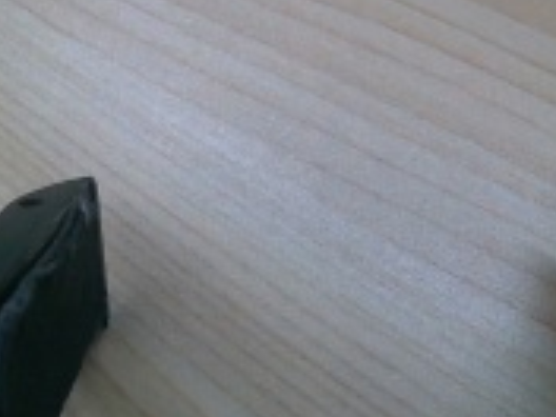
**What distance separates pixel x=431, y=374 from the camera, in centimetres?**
about 10.4 cm

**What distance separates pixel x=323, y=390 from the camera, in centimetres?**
about 10.3 cm

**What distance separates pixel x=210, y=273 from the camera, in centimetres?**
about 11.1 cm

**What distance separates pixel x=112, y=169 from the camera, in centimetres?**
about 12.0 cm

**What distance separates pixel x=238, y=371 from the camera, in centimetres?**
about 10.4 cm

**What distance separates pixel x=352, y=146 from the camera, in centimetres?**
about 12.1 cm

